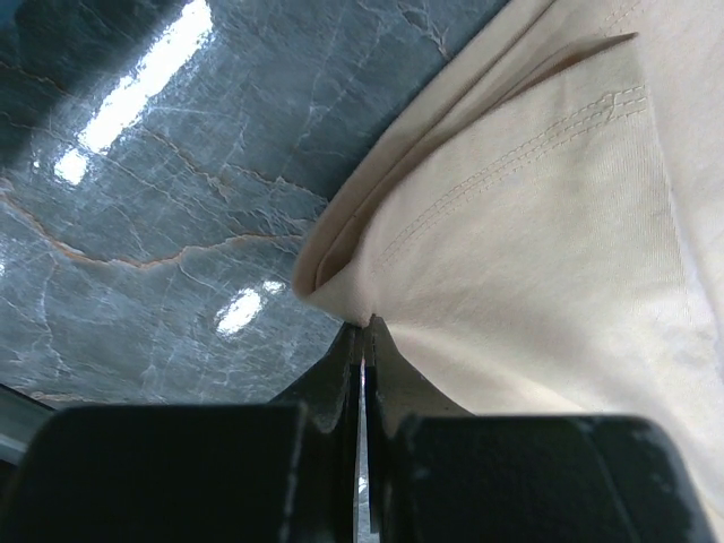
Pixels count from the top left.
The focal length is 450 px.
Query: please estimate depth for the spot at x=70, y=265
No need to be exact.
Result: 14 cm from the camera.
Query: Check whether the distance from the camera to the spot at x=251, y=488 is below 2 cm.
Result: No
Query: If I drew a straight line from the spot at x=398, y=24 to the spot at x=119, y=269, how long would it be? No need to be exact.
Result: approx 11 cm
